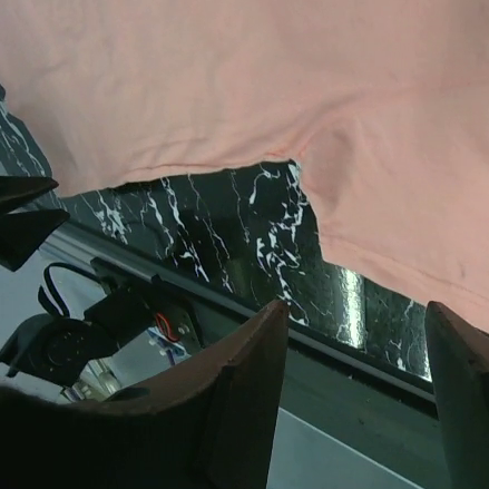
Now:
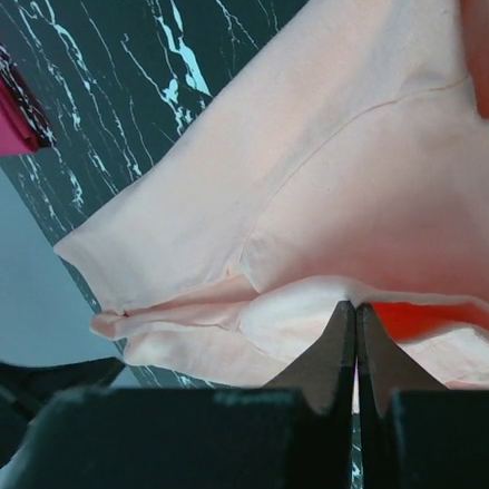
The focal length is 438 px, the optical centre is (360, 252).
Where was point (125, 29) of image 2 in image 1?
out of view
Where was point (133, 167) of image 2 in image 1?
out of view
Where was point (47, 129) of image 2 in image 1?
out of view
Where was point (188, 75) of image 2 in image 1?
out of view
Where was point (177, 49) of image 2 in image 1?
out of view
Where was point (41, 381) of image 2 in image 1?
out of view
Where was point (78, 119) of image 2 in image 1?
out of view
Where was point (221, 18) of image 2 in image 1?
out of view
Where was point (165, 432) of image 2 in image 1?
on the gripper
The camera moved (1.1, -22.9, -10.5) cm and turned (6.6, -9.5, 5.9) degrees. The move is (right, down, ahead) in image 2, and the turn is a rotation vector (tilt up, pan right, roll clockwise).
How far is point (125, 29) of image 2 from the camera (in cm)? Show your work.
Match in image 1: out of view, so can't triangulate
Depth by eye ≈ 26.1 cm
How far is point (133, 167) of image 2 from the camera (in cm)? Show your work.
Match in image 1: out of view, so can't triangulate
Depth by eye ≈ 35.0 cm
